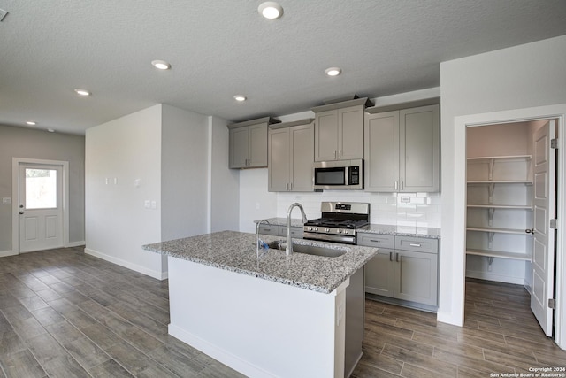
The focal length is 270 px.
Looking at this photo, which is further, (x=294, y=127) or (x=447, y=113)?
(x=294, y=127)

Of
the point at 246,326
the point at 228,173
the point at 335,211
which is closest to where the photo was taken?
the point at 246,326

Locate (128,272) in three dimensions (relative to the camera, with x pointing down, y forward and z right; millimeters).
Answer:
(1365, 4355, -2534)

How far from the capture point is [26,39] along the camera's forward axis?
2.25 metres

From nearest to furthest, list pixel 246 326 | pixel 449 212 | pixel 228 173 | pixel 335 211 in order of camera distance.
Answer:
pixel 246 326 < pixel 449 212 < pixel 335 211 < pixel 228 173

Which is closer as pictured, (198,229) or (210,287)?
(210,287)

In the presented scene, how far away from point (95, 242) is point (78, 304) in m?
2.58

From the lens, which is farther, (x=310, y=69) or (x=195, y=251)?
(x=310, y=69)

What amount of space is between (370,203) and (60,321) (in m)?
3.93

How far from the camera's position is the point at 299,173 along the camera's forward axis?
13.7 feet

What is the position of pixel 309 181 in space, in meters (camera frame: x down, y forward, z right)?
(-0.11, 4.08, 0.41)

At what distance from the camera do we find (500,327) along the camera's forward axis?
264cm

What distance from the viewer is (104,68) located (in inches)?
111

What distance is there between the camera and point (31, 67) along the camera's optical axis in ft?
9.09

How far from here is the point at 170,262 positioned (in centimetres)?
244

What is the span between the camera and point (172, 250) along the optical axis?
213cm

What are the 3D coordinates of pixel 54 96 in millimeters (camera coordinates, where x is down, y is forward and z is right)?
(-1276, 3646, -3143)

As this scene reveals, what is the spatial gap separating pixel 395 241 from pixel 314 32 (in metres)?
2.37

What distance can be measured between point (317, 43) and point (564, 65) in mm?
2085

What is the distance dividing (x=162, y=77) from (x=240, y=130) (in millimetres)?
1906

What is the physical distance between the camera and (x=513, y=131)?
3.83 meters

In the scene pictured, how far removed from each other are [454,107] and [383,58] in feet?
2.84

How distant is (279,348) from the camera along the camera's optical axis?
179cm
